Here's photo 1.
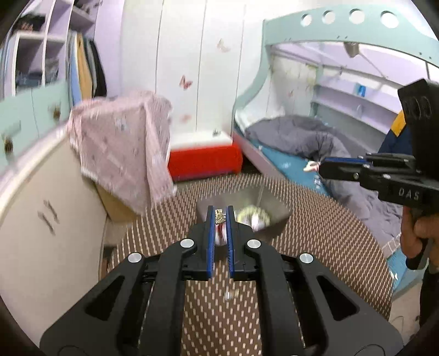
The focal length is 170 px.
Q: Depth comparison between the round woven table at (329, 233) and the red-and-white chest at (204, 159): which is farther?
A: The farther one is the red-and-white chest.
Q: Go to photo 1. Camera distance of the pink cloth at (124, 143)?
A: Approximately 78.2 cm.
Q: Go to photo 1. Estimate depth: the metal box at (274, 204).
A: The depth is 30.0 cm.
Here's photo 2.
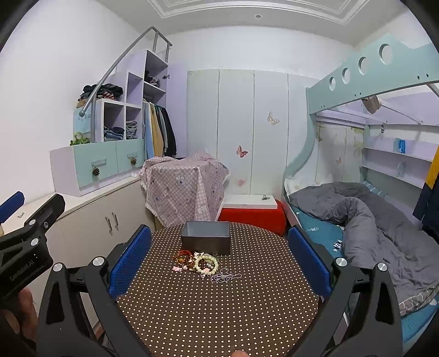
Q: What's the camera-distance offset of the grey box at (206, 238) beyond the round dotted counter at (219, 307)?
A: Just about 17.0 cm.
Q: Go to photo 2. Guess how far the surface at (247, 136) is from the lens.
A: About 178.1 cm from the camera.
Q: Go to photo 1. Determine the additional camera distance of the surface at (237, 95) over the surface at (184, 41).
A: Around 43.0 cm deeper.
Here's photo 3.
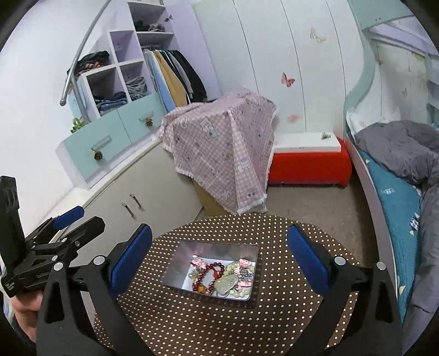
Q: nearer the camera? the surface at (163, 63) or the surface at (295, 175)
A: the surface at (163, 63)
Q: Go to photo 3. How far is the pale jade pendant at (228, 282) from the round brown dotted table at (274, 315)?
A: About 10.2 cm.
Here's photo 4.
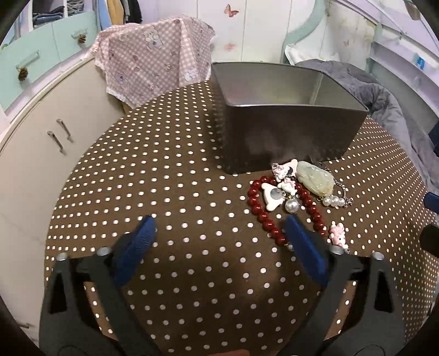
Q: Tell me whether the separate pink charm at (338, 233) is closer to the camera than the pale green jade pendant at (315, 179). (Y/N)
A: Y
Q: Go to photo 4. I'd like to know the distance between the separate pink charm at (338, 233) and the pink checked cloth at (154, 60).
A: Around 89.4 cm, point to point.
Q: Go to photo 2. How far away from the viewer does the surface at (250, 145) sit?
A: Somewhere near 179.8 cm.
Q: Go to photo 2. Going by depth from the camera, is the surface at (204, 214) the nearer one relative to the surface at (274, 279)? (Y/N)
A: N
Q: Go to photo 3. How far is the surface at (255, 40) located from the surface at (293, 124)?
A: Around 81.4 cm, point to point.
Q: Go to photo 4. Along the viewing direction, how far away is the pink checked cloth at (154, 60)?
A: Roughly 64.7 cm.
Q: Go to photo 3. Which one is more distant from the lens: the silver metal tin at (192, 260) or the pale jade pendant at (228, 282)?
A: The silver metal tin, I'd say.
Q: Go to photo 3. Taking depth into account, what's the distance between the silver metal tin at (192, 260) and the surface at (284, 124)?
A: Straight line: 141.8 cm.
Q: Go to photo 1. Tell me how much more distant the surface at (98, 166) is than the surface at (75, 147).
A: The surface at (98, 166) is 15.3 cm farther back.
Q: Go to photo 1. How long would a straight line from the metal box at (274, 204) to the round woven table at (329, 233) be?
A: 15.3 cm
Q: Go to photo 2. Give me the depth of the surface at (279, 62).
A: The surface at (279, 62) sits about 152.9 cm away.
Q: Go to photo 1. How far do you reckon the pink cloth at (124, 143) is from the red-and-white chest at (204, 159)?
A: 76.4 cm or so.
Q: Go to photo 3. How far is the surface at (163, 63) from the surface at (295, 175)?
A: I get 132.4 cm.
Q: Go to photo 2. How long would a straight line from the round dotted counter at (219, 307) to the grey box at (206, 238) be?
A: Best guess: 20.2 cm.
